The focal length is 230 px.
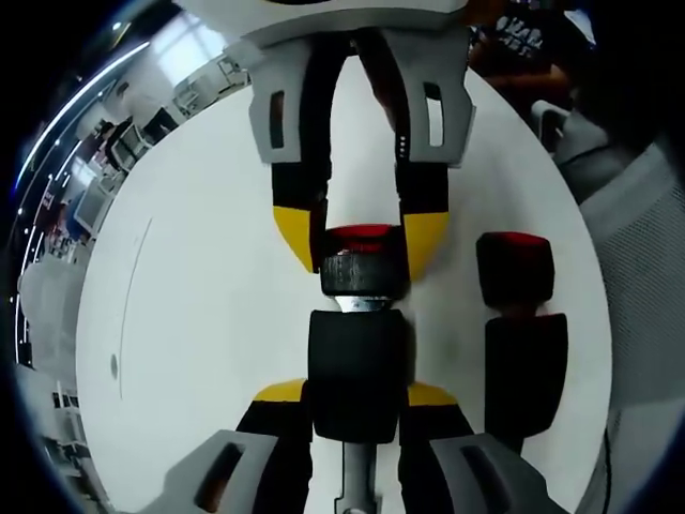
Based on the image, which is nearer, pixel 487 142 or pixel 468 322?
pixel 468 322

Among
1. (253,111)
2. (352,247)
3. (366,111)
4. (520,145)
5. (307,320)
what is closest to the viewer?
(253,111)

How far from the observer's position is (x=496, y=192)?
0.157 meters

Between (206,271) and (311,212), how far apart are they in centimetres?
14.0

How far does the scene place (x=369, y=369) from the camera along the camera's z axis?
104mm

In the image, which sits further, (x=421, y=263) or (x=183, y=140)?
(x=183, y=140)

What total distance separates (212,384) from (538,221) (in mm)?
306

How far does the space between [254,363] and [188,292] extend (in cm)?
10.4

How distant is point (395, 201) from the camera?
16.9 cm

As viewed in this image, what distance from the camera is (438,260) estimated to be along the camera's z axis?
0.147 metres

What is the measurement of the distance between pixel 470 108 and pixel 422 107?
1.9cm

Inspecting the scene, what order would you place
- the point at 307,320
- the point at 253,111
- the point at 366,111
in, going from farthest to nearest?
the point at 366,111 > the point at 307,320 > the point at 253,111

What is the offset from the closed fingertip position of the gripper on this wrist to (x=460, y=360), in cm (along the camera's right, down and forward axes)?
(6.5, -0.3, 0.7)

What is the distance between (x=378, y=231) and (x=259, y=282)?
0.100 m

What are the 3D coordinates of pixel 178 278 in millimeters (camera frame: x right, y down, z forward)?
(-181, 7, 187)

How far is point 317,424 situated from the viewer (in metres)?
0.102

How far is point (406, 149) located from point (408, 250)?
0.049 metres

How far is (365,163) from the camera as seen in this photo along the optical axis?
0.189 meters

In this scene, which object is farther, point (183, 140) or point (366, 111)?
point (183, 140)

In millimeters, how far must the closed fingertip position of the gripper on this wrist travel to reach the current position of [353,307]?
41

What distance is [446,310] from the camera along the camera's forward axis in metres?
0.135

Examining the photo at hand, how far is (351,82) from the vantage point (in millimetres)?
264

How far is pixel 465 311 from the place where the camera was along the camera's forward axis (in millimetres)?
133

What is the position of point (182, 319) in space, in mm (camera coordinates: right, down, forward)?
(-161, 46, 170)

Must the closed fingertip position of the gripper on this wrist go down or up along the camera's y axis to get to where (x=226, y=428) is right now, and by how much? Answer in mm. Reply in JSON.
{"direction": "down", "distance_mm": 67}

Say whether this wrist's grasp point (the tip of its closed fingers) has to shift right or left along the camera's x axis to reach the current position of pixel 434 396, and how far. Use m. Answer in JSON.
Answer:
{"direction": "right", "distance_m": 0.031}

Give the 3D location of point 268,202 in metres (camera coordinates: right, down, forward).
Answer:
(-0.077, -0.064, 0.194)
